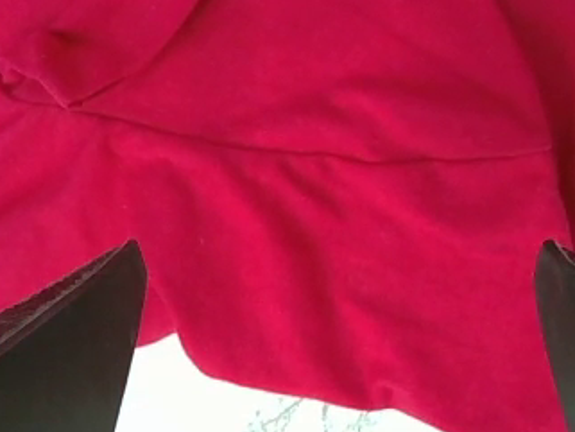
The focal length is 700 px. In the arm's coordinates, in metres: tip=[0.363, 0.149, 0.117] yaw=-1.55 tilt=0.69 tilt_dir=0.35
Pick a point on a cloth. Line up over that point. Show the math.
Cloth: pixel (339, 20)
Where the gripper would land: (412, 167)
Gap right in the picture: about -0.026 m
Gap up in the picture: about 0.050 m
Picture right, in the arm's axes = (cos(yaw), sin(yaw)) = (cos(-1.55), sin(-1.55)) = (0.021, -1.000)
Picture up, in the arm's axes = (-sin(yaw), cos(yaw)) = (1.000, 0.021)
Move = gap right * picture right + gap up * picture up = -0.026 * (0.021, -1.000) + 0.050 * (1.000, 0.021) = (0.049, 0.027) m
New position = tip + move = (0.363, 0.149) + (0.049, 0.027) = (0.412, 0.176) m
Length of the move = sqrt(0.049^2 + 0.027^2) = 0.056 m
Lined up to begin with (within 0.02 m)? 0.056 >= 0.02, so no
